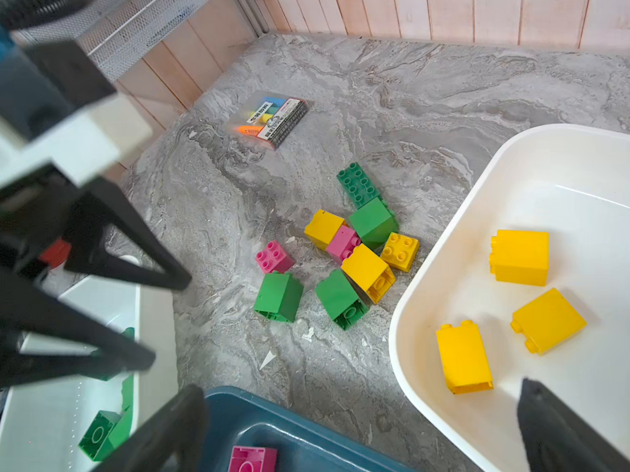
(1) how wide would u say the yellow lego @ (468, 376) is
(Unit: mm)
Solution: Somewhere near 32 mm.
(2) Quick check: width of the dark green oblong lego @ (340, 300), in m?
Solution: Around 0.032 m across.
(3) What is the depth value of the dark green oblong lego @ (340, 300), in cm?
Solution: About 29.8 cm.
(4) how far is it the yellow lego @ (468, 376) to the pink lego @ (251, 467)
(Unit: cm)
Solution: Estimated: 18.4 cm.
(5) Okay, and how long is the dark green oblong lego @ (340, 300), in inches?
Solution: I'd put the dark green oblong lego @ (340, 300) at 2.0 in.
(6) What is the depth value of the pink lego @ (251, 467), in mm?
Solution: The pink lego @ (251, 467) sits about 256 mm away.
